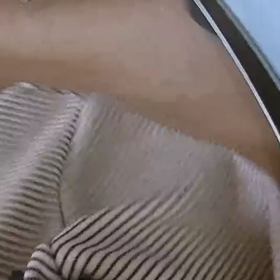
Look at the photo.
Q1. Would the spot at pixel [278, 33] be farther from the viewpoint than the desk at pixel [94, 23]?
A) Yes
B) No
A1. B

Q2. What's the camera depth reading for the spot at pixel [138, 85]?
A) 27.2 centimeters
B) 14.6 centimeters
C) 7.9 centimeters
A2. A

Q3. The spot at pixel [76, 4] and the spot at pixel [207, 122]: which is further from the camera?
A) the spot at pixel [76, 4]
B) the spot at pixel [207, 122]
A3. A

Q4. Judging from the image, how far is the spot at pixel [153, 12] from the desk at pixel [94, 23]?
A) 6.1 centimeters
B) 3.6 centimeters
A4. A

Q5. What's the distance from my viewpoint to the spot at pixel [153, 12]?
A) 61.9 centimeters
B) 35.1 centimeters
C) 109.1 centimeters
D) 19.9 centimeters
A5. B

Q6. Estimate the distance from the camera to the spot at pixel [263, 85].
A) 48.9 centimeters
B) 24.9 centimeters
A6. B

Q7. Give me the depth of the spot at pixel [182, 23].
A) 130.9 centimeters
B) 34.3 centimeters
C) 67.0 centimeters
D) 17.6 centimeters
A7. B

